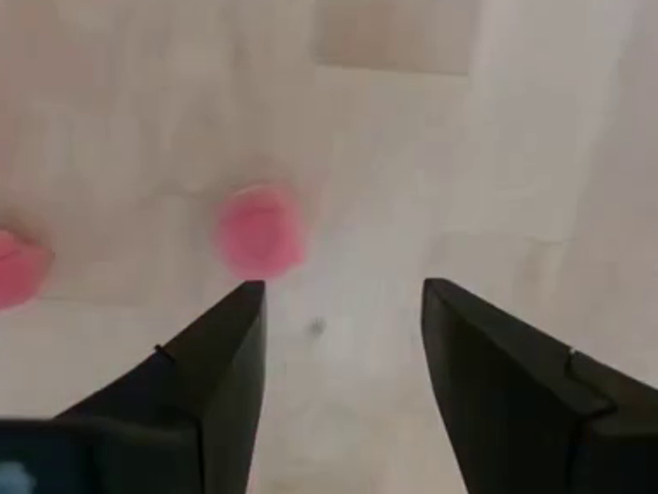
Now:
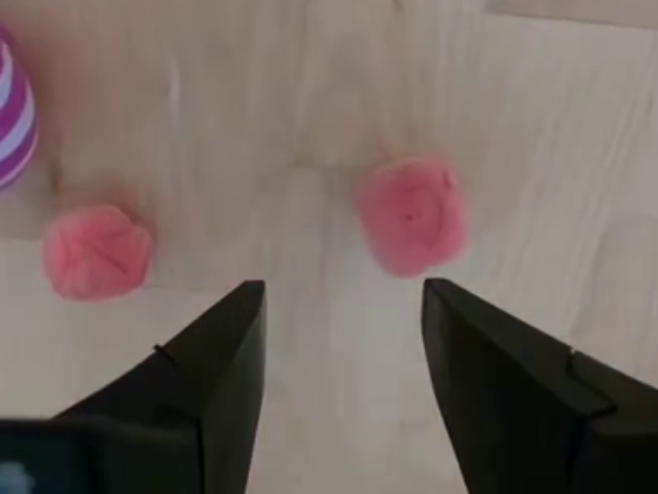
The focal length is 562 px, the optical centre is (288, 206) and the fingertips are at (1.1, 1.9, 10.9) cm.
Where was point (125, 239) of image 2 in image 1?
[16, 258]
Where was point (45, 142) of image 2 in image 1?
out of view
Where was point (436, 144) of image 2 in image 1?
[282, 171]
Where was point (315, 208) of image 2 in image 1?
[183, 227]
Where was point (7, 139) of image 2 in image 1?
out of view
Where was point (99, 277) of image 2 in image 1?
out of view
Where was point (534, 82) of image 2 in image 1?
[359, 118]
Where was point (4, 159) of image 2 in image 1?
out of view
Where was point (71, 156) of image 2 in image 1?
out of view
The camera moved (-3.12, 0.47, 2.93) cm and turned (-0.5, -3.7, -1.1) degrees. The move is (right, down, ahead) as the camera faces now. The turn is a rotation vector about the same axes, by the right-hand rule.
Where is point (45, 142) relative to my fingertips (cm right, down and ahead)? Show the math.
Match in image 1: out of view, so can't triangulate
Depth by eye ~ 16.0 cm
Right of the camera = (x - centre x) * depth / focal length = (45 - 288) * 16.0 / 562 = -6.9 cm
Down from the camera = (y - centre y) * depth / focal length = (142 - 206) * 16.0 / 562 = -1.8 cm
Offset = (right, down, depth) - fingertips = (-6.9, -1.8, 16.0) - (1.1, 1.9, 10.9) = (-8.0, -3.7, 5.1) cm
Between the fingers? no
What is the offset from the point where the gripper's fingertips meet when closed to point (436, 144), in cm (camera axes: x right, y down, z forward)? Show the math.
Match in image 1: (282, 171)
Lens distortion: small
Without the rotation = (282, 171) rotated by (0.5, 3.7, 1.1) degrees = (319, 166)
Parallax in x = 319 - 436 = -117 px
Pixels from centre = 319 - 288 = 31 px
Depth = (focal length * move right - pixels from centre * move ahead) / parallax = (562 * (-3.12) - 31 * 2.93) / (-117) = (-1753.44 - 90.83) / (-117) = -1844.27 / (-117) = 15.8 cm
Right of the camera = (x - centre x) * depth / focal length = (436 - 288) * 15.8 / 562 = 4.2 cm
Down from the camera = (y - centre y) * depth / focal length = (144 - 206) * 15.8 / 562 = -1.7 cm
Offset = (right, down, depth) - fingertips = (4.2, -1.7, 15.8) - (1.1, 1.9, 10.9) = (3.1, -3.6, 4.9) cm
Between the fingers? no
